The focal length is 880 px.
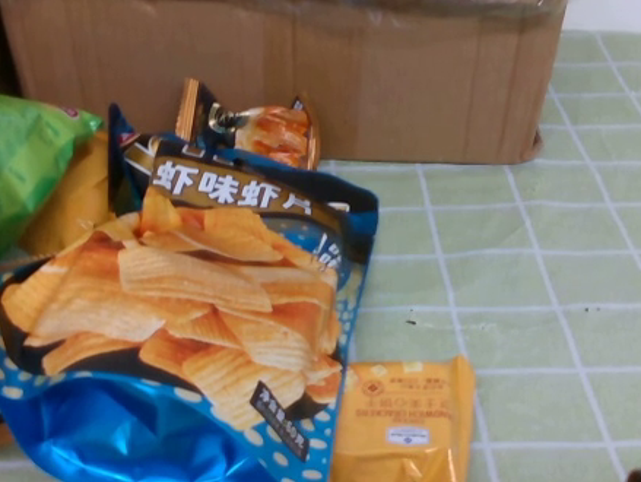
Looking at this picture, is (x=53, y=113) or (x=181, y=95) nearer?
(x=53, y=113)

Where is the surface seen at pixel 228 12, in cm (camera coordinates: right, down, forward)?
(-4.5, -11.3, 44.9)

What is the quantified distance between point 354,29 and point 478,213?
0.371ft

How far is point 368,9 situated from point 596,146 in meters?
0.164

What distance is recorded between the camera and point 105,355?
278mm

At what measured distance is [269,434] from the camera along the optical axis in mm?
282

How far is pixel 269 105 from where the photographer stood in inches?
19.16

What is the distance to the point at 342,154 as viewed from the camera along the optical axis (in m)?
0.505

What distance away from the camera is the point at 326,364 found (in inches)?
12.64

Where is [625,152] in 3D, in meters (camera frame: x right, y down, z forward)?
(0.175, -0.050, 0.511)

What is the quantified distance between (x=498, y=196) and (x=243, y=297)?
0.212m

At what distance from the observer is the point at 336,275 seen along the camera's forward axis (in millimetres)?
377

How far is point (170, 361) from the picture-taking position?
0.280m

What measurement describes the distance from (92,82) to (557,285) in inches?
10.26

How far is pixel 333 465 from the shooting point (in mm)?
307

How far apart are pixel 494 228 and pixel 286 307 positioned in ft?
0.546

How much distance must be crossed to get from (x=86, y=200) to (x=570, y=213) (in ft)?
0.799

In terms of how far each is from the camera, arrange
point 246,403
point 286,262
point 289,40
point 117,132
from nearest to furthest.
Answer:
point 246,403
point 286,262
point 117,132
point 289,40

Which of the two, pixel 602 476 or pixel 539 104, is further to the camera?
pixel 539 104

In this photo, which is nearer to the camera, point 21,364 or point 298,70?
point 21,364

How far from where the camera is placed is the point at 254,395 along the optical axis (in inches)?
11.16

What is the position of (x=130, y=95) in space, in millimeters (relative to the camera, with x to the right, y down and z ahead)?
(-101, -77, 482)

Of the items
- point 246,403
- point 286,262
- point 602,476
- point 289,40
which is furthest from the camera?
point 289,40
